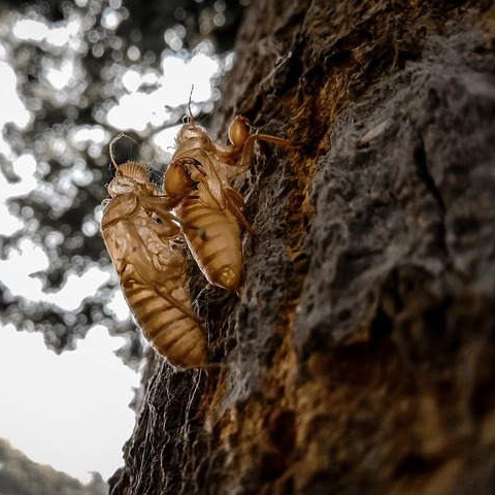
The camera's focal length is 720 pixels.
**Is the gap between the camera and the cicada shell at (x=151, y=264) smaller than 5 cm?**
No.

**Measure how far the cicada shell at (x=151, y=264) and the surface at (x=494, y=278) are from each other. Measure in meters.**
0.049 m.

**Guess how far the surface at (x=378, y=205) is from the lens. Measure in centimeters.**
7.4 cm.

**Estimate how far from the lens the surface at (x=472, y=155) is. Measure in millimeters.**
69 mm.

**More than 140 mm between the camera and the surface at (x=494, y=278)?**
No.

